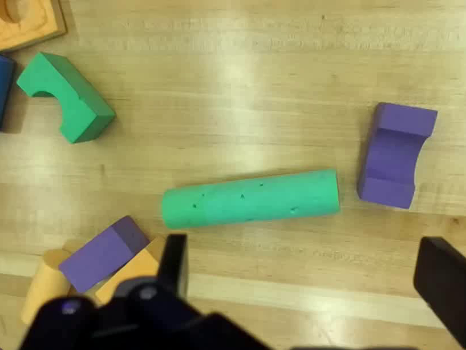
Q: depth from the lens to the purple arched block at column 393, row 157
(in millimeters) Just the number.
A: 330
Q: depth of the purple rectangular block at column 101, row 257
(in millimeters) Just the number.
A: 397
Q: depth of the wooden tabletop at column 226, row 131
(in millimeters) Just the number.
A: 378
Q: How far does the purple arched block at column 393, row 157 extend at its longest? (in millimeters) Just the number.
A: 75
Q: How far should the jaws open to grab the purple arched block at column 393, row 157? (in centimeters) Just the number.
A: 4.1
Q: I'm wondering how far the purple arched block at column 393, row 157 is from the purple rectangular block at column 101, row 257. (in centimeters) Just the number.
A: 27.4
